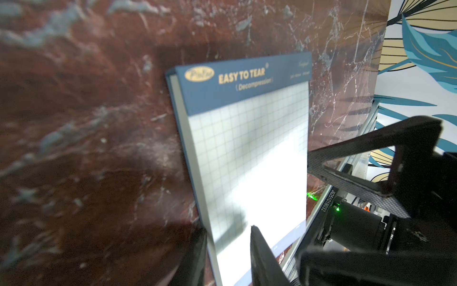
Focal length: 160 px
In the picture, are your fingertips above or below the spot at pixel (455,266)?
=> The fingertips appear above the spot at pixel (455,266) in the picture.
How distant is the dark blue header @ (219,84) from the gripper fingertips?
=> That's about 7.9 centimetres.
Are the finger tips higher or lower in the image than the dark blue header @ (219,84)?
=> The finger tips are lower in the image.
